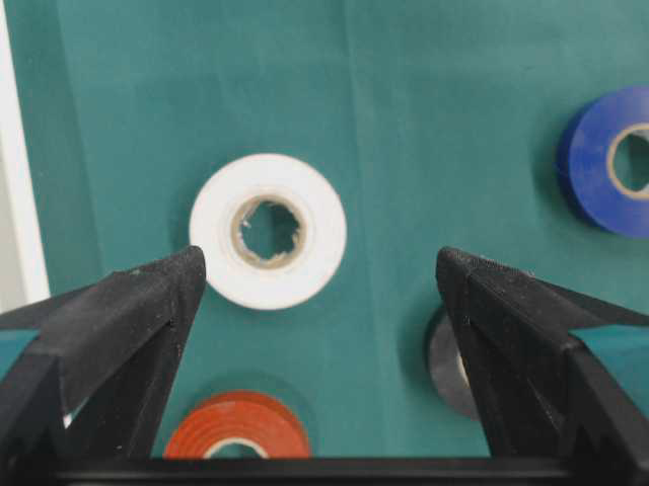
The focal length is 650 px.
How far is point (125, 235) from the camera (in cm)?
33.4
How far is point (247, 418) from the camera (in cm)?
32.1
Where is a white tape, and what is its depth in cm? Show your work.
Location: (280, 282)
Edge pixels: (238, 159), (300, 302)
Apparent size = √((300 − 238)² + (302 − 159)²) = 156 px
Real size ≈ 7.7 cm
Depth = focal length × real size / apparent size = 650 × 7.7 / 156 = 32.1 cm
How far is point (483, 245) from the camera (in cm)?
33.7
